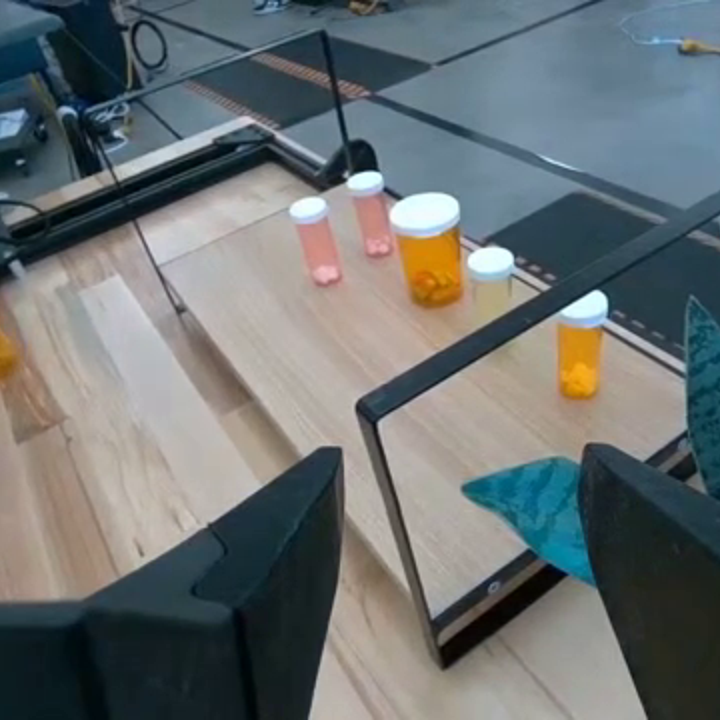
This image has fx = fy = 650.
the pink bottle @ [309, 211] lateral side vs the fingertips - Left
the pink bottle @ [309, 211] along-axis offset from the fingertips - 36 centimeters
